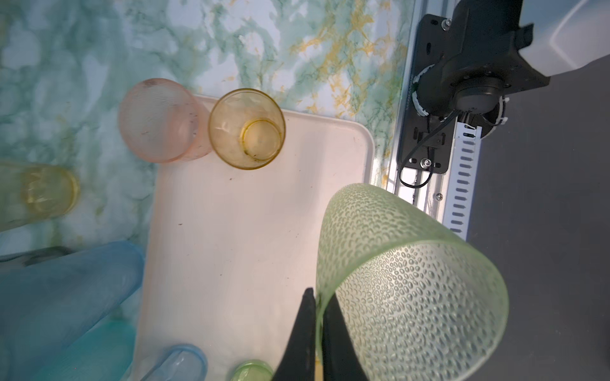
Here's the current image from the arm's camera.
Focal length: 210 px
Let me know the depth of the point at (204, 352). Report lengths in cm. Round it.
28cm
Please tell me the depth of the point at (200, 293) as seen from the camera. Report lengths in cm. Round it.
28cm
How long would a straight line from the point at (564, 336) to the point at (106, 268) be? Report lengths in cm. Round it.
61cm
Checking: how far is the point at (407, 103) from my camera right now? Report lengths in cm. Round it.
30cm
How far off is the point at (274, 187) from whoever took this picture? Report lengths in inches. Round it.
11in
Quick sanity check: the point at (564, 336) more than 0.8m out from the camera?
No
